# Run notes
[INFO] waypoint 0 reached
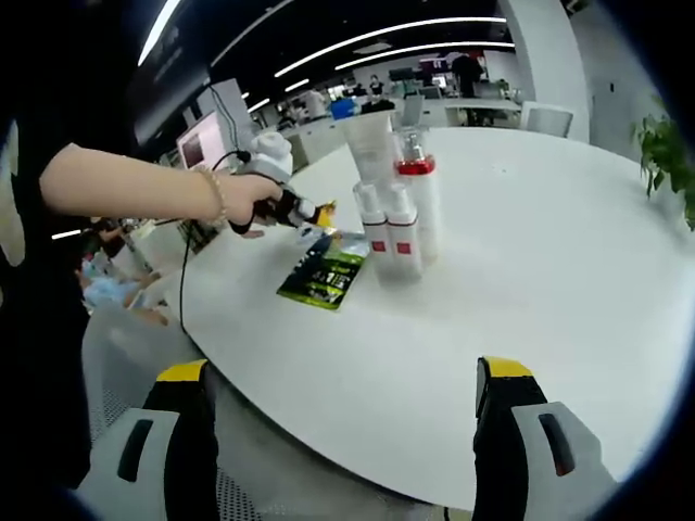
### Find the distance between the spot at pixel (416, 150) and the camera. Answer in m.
0.210 metres

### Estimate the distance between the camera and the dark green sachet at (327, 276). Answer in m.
0.322 metres

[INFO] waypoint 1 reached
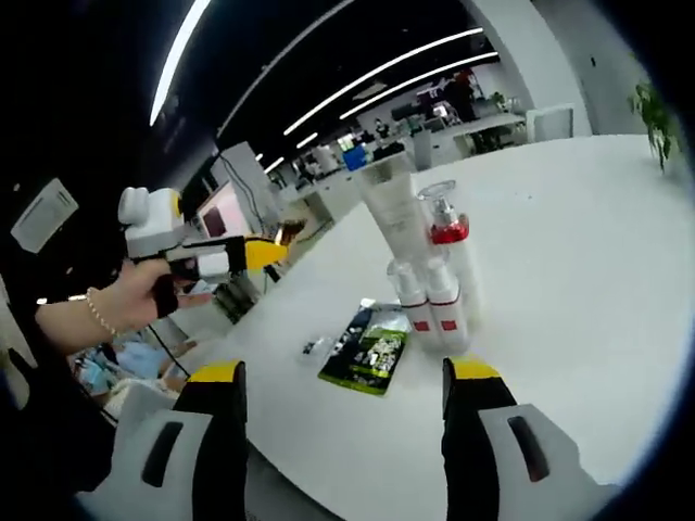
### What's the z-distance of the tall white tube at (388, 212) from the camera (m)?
0.226 metres

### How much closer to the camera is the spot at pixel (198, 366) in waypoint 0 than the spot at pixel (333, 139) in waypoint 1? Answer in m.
5.307 metres

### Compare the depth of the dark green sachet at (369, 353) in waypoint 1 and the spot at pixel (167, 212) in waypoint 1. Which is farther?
the dark green sachet at (369, 353) in waypoint 1

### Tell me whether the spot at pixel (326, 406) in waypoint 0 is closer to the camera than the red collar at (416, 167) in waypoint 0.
yes

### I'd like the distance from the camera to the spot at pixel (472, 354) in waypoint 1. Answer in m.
0.209 metres

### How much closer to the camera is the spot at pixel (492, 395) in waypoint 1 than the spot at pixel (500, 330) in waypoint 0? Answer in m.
0.119 metres

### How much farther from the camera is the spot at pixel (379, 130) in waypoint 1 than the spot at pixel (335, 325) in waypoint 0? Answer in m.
4.995 metres

